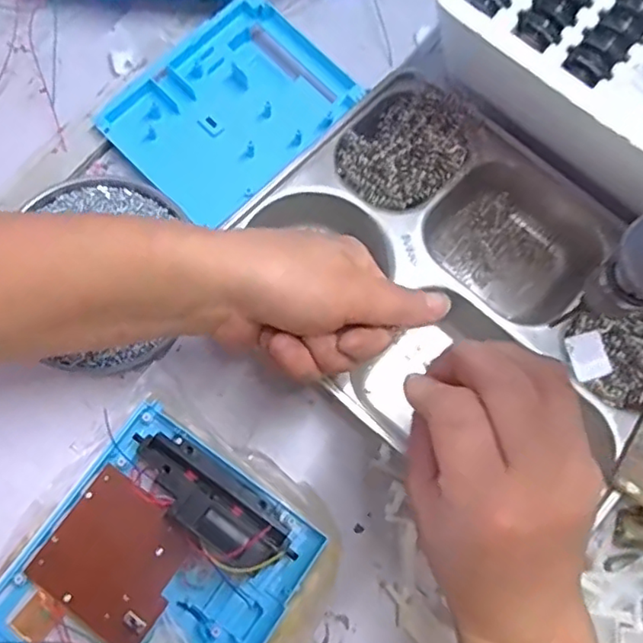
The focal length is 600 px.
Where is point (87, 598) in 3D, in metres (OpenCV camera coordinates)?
(-0.126, 0.149, 0.307)

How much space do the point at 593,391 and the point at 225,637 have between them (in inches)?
10.44

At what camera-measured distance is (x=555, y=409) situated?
0.796 ft

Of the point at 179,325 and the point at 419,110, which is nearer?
the point at 179,325

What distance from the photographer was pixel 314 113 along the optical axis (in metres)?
0.440

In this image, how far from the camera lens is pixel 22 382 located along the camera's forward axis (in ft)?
1.244

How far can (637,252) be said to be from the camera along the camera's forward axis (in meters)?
0.225

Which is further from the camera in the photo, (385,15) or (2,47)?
(385,15)

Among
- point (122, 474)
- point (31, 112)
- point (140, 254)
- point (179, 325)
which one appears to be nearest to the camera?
point (140, 254)

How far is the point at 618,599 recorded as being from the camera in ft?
1.194

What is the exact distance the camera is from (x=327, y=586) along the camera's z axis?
0.337 meters

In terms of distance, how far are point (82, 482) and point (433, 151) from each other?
0.306 m

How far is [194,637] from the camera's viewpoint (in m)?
0.317

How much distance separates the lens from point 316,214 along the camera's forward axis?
400 millimetres

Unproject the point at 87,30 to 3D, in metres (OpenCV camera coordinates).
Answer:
(-0.182, -0.226, 0.452)

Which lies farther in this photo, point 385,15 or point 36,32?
point 385,15

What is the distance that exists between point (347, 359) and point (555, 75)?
0.191 metres

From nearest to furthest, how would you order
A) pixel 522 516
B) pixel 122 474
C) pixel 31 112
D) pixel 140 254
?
pixel 522 516 < pixel 140 254 < pixel 122 474 < pixel 31 112

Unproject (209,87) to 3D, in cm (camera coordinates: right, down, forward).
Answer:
(-8.5, -17.3, 44.2)

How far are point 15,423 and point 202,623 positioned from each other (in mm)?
174

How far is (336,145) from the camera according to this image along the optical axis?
1.373ft

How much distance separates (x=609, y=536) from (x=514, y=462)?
20.2 centimetres

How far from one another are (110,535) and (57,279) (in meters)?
0.153
